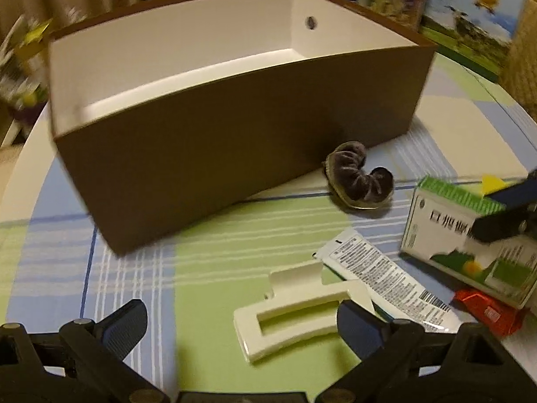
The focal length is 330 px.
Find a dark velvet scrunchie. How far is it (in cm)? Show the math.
Pixel: (360, 182)
Endpoints: (330, 152), (384, 205)
Span in pixels = √((384 - 330)² + (205 - 152)²) = 76 px
Real span ≈ 6.3 cm
Depth = focal length × real span / span in pixels = 330 × 6.3 / 76 = 27.4 cm
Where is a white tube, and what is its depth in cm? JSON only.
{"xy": [382, 279], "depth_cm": 22.1}
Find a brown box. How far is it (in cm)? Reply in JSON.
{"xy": [242, 143], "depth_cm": 22.4}
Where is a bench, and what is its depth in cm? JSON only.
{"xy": [207, 252], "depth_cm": 25.0}
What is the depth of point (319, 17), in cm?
37.2
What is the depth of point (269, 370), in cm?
19.3
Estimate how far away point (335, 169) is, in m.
0.258
